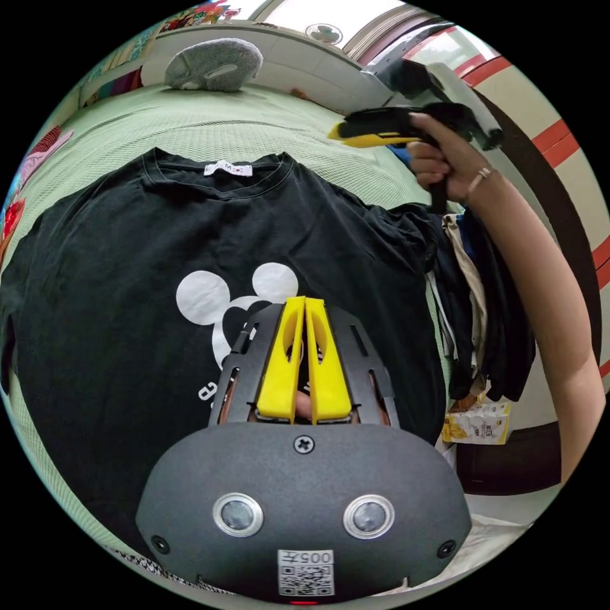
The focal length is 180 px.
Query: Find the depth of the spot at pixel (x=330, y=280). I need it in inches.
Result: 8.8
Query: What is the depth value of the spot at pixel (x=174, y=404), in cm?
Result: 11.2
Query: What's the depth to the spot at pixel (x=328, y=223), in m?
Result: 0.251
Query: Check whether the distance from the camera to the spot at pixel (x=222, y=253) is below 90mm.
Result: Nope.
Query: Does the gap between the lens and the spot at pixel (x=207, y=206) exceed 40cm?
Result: Nope.
